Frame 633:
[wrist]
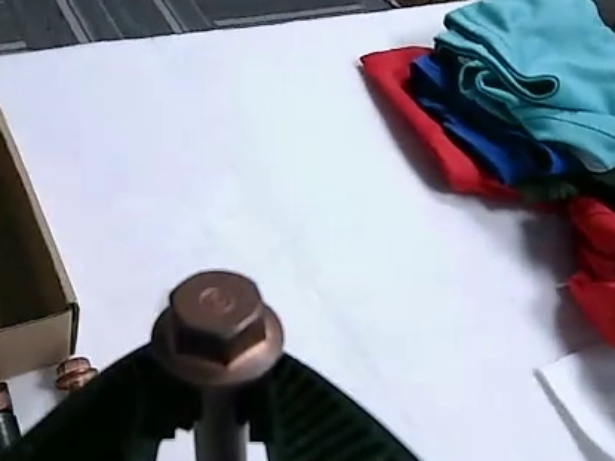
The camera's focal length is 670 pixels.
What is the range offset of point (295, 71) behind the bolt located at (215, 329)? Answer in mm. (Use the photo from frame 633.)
401 mm
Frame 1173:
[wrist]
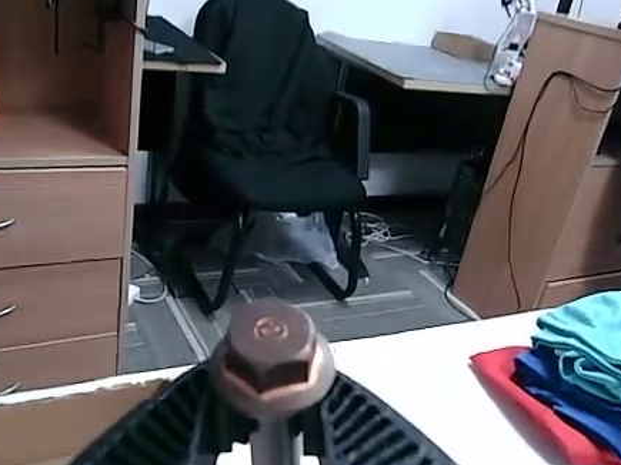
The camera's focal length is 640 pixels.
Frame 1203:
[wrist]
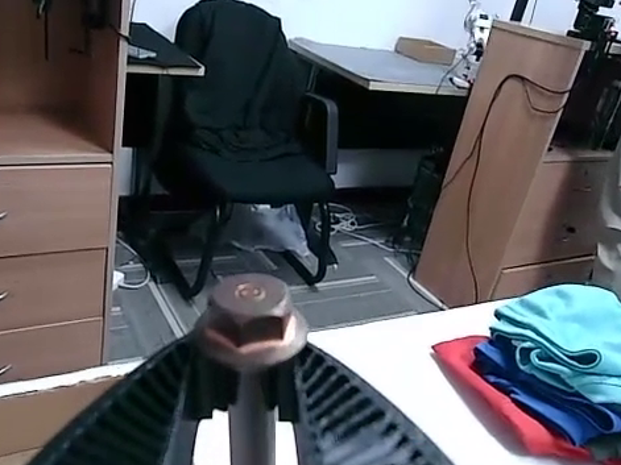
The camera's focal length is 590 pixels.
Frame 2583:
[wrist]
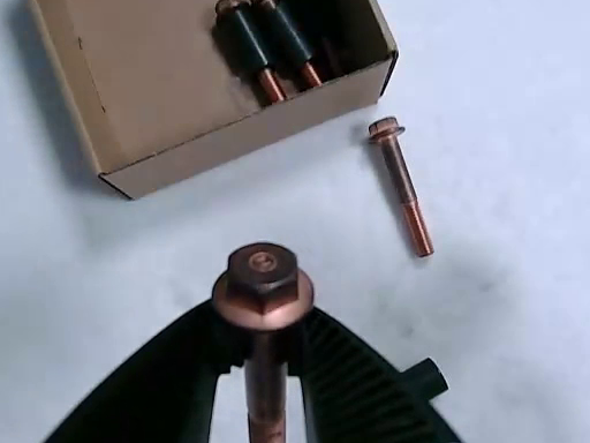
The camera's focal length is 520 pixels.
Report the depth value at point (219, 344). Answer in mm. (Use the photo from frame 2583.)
117 mm
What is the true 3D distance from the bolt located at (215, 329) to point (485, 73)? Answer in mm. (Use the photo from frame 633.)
418 mm
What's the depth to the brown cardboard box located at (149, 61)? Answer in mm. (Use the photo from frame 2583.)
302 mm
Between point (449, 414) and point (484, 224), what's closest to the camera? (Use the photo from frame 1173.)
point (449, 414)
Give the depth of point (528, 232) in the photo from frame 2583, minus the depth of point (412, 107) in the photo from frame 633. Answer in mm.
-221 mm
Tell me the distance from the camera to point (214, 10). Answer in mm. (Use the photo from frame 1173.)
1902 mm
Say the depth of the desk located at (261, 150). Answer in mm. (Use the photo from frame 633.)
453 mm
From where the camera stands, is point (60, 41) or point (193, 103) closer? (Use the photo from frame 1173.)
point (60, 41)
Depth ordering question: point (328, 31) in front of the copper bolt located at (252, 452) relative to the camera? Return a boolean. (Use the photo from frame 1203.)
false
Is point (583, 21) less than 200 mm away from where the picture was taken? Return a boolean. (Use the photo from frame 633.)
false
